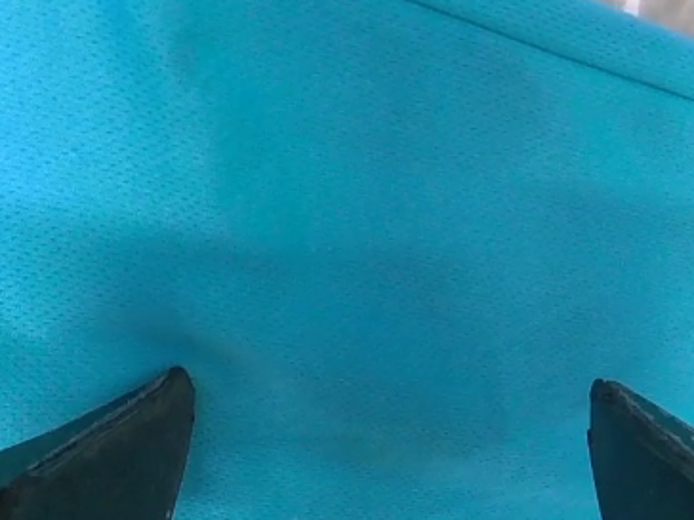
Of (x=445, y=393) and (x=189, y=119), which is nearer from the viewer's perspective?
(x=189, y=119)

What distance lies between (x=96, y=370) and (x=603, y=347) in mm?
111

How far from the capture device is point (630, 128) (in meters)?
0.157

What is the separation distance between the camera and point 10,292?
0.143 m

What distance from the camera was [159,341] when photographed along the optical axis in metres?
0.152

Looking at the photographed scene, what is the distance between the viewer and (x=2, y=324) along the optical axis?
5.68 inches

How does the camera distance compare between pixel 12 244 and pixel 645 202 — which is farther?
pixel 645 202

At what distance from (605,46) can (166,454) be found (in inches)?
4.64

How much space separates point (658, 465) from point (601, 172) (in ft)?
0.248

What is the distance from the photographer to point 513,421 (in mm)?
169

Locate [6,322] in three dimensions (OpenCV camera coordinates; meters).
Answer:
(-0.063, 0.012, 0.144)

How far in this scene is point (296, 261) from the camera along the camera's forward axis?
0.152 metres

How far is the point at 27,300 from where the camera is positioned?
0.144m

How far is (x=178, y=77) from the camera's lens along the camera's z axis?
14.0 cm

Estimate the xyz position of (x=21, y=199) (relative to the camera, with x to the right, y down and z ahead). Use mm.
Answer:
(-58, -11, 140)

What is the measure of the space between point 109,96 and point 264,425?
7.2 cm

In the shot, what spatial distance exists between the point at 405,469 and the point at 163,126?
3.52 inches

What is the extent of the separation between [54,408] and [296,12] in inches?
3.52

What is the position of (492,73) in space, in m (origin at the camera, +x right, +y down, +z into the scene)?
(0.029, -0.037, 0.150)

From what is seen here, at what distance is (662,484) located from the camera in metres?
0.099
